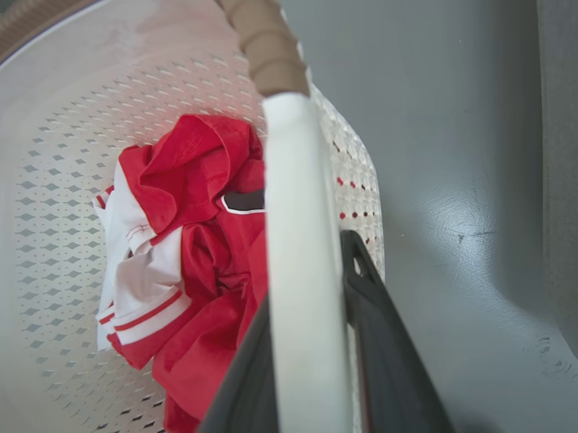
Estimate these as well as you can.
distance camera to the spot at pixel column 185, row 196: 21 centimetres.
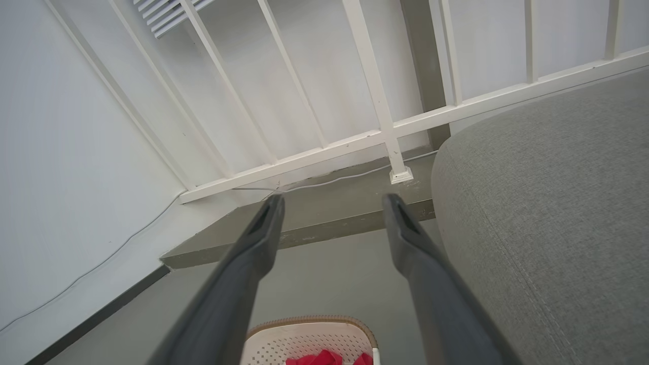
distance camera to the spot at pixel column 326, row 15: 80 centimetres.
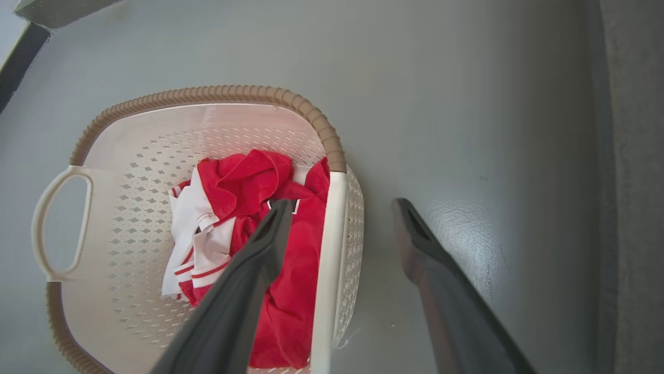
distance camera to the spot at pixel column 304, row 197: 24 centimetres.
